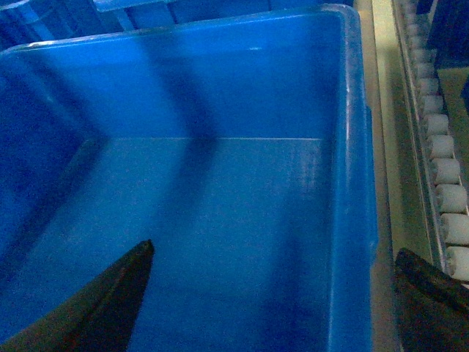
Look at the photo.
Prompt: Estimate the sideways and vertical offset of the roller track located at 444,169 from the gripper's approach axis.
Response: 22.5 cm to the right and 8.6 cm down

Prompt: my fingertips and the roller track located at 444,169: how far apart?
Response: 33.1 cm

